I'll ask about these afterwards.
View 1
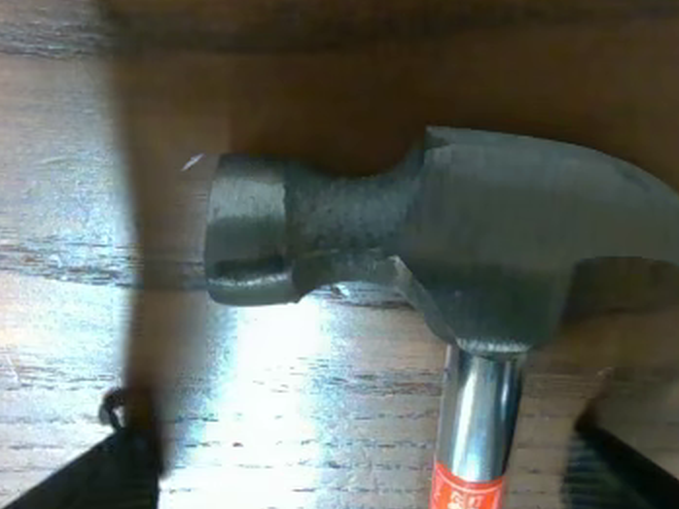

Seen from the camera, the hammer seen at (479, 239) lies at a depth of 6.4 cm.
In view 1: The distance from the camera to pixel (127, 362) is 9.0 cm.
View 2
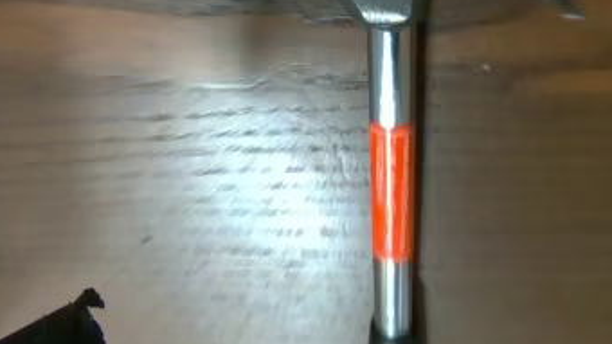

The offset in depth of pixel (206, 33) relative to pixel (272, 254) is -2.8 cm.
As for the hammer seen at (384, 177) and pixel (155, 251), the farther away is pixel (155, 251).
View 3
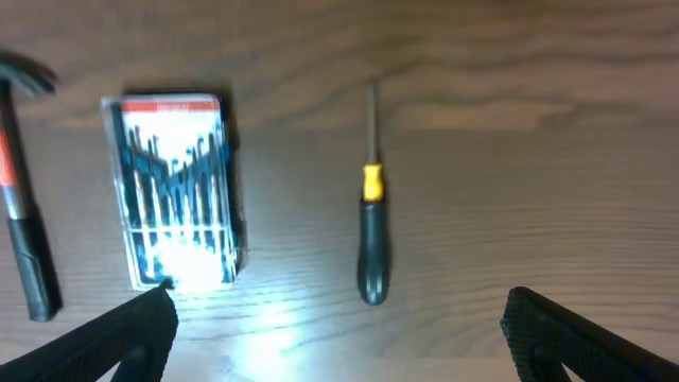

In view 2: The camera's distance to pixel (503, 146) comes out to 13.0 cm.
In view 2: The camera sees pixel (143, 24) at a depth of 12.9 cm.
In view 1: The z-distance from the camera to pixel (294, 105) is 7.1 cm.
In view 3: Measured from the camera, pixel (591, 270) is 25.6 cm away.
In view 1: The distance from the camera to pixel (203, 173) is 7.6 cm.
